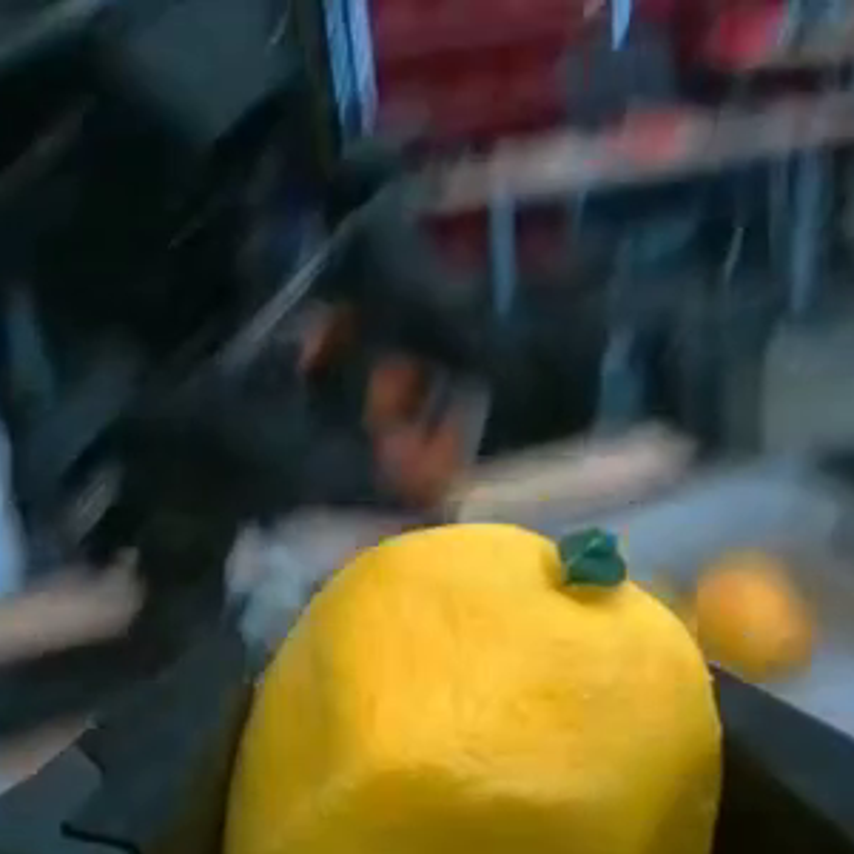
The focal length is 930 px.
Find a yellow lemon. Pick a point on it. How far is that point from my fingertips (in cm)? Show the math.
Where the fingertips would meet: at (451, 676), depth ≈ 10.9 cm
Yellow lemon: at (479, 758), depth ≈ 7.1 cm
Forward = object depth - fingertip depth = 7.1 - 10.9 = -3.8 cm
Right of the fingertips ≈ -0.1 cm
Down from the fingertips ≈ 0.0 cm
Total distance = √(forward² + right² + down²) = √((-3.8)² + (-0.1)² + 0.0²) = 3.8 cm
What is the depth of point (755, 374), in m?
2.17
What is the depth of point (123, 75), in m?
0.23
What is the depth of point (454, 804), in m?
0.07
